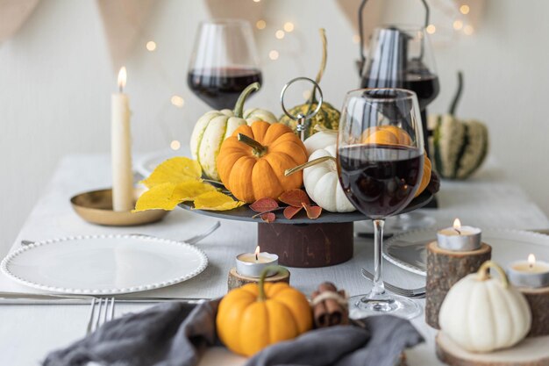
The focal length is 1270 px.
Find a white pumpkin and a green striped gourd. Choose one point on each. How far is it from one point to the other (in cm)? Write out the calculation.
White pumpkin: at (222, 131), depth ≈ 152.8 cm
Green striped gourd: at (458, 142), depth ≈ 192.8 cm
Gap in the image plane ≈ 34.2 cm
Depth gap = 192.8 − 152.8 = 40.0 cm
Straight-line distance = √(gap in the image plane² + depth gap²) = √(34.2² + 40.0²) = 52.6 cm
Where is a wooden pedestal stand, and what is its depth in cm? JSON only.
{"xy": [304, 234], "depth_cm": 143.0}
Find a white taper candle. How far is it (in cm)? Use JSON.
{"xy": [121, 150], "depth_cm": 167.3}
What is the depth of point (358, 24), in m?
2.38
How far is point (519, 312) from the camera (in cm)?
115.1
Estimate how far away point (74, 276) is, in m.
1.38
